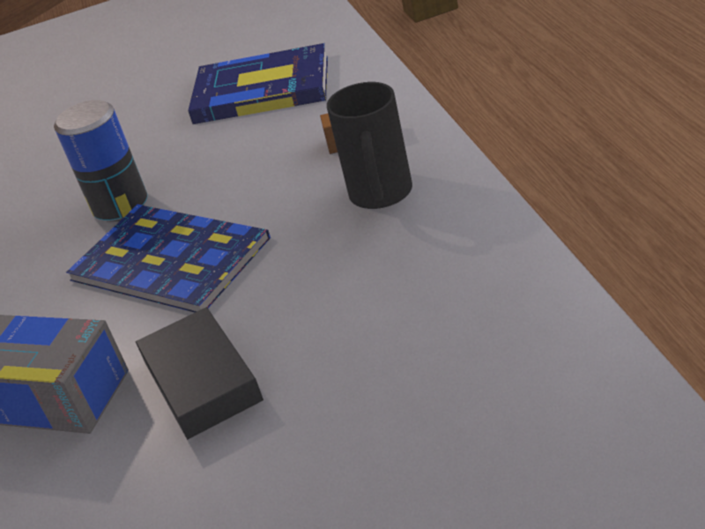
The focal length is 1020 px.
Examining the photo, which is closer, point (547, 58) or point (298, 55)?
point (298, 55)

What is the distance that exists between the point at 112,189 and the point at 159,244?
9.6 cm

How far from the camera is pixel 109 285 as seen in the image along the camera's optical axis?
103.4cm

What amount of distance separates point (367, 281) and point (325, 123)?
249mm

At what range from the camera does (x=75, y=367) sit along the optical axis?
0.857 metres

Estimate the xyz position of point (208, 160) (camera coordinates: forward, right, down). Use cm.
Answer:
(120.2, -17.0, -12.3)

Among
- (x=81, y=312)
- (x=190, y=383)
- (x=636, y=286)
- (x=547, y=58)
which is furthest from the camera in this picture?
(x=547, y=58)

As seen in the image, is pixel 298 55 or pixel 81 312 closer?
pixel 81 312

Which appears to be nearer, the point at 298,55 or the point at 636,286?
the point at 298,55

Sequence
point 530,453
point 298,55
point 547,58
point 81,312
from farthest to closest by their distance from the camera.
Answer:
point 547,58, point 298,55, point 81,312, point 530,453

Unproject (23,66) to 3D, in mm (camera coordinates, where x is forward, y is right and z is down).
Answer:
(1522, -491, -295)

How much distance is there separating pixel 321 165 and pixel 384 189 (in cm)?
12.7

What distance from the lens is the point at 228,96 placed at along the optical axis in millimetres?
1272

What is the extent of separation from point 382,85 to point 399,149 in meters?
0.066

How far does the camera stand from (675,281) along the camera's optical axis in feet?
6.784

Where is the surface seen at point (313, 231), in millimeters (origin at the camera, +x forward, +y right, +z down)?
(1048, -40, -34)

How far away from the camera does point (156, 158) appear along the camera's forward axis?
4.035ft

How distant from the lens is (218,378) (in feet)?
2.829

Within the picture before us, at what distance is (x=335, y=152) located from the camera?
45.50 inches

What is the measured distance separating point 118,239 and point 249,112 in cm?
27.0

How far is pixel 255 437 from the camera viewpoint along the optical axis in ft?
2.755

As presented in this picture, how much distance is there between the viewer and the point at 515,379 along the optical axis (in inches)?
32.76

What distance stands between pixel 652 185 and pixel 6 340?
5.751ft
